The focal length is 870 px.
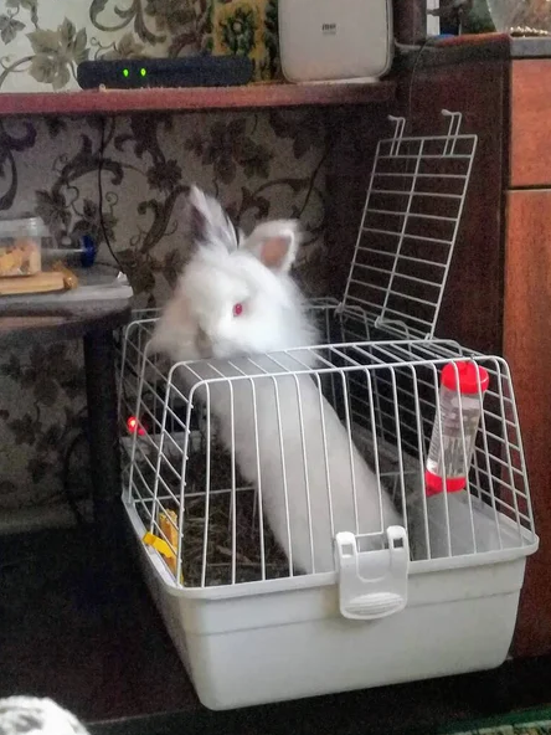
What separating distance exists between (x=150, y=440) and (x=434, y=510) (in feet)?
1.29

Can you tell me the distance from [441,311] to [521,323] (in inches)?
5.8

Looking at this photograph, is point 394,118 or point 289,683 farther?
point 394,118

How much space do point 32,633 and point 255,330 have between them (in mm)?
536

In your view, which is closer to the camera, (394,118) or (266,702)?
(266,702)

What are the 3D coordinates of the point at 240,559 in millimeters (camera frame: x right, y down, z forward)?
(-45, 244, 1101)

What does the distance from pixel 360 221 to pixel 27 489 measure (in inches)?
29.4

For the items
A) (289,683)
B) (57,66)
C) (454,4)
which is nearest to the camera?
(289,683)

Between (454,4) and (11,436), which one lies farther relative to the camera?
(11,436)

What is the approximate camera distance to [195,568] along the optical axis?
1.08m

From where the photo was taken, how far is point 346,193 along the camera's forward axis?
1.46 m

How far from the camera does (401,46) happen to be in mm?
1226

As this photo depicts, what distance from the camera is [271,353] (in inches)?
42.5

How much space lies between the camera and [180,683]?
1.09 m

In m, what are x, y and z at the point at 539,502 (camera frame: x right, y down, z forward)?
(0.33, 0.17, 1.08)

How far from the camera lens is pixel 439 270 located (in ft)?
3.77

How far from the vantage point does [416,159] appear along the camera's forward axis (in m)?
1.21

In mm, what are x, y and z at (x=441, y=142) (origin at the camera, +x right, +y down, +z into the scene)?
(220, -299, 1148)

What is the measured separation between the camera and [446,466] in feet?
3.30

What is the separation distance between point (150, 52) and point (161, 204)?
0.25m

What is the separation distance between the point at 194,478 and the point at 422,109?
24.2 inches

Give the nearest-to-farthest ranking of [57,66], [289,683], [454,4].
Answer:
[289,683] → [454,4] → [57,66]

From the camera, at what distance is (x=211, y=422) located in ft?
3.75
